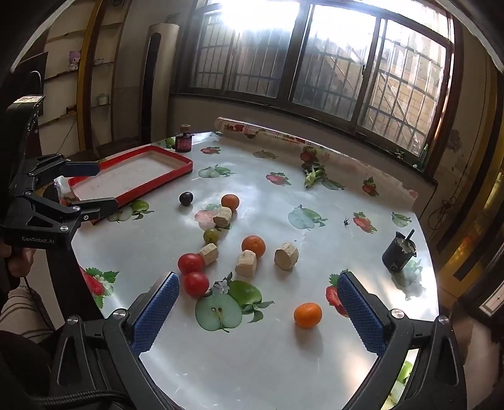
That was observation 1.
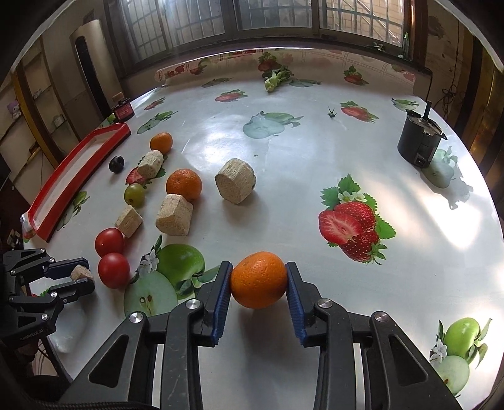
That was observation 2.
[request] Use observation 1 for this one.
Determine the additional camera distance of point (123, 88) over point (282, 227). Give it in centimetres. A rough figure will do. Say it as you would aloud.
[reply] One hundred four centimetres
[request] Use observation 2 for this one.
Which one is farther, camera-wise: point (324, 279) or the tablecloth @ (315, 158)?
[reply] The tablecloth @ (315, 158)
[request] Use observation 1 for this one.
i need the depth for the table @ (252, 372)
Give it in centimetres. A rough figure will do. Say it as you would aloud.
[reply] Sixteen centimetres
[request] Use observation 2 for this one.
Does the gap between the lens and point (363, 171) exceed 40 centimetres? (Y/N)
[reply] N
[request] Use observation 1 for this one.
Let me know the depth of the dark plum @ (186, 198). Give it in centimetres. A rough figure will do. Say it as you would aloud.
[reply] Thirty-six centimetres
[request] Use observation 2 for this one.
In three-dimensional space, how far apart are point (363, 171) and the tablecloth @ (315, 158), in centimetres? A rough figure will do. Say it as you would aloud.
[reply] Six centimetres
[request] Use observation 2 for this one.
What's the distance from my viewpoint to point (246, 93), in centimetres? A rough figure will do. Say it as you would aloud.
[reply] Thirty-six centimetres
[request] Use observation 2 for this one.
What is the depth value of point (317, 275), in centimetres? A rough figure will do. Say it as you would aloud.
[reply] Thirteen centimetres
